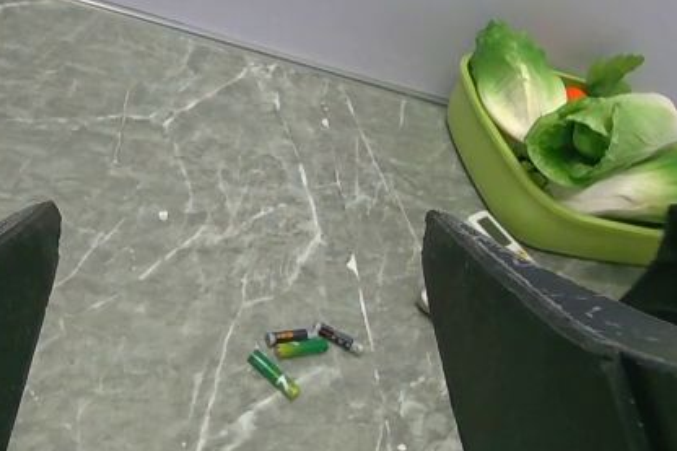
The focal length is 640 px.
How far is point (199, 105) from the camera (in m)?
0.66
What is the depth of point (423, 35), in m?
0.79
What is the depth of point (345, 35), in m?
0.79
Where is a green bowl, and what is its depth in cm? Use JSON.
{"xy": [539, 223], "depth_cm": 65.3}
